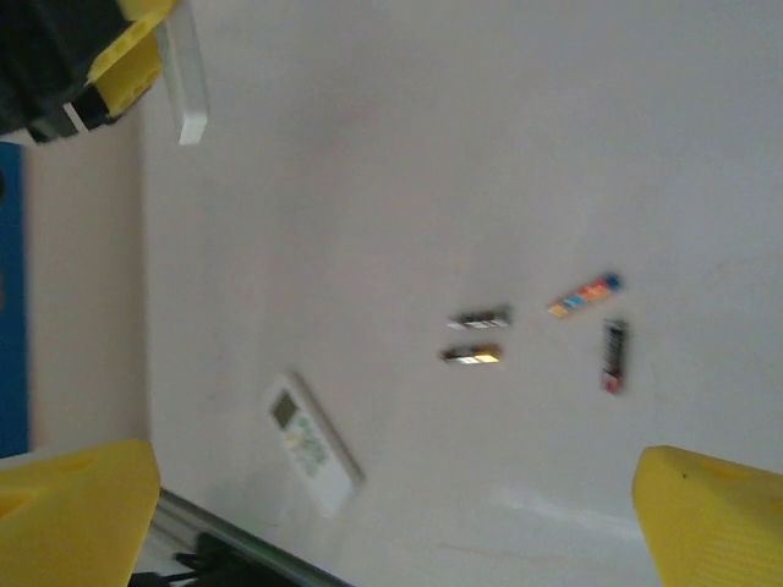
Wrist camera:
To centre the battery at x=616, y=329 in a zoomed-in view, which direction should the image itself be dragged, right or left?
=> left
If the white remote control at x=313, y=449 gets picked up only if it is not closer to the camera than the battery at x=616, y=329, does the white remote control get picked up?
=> yes
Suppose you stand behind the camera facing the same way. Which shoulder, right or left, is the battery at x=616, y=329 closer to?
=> right
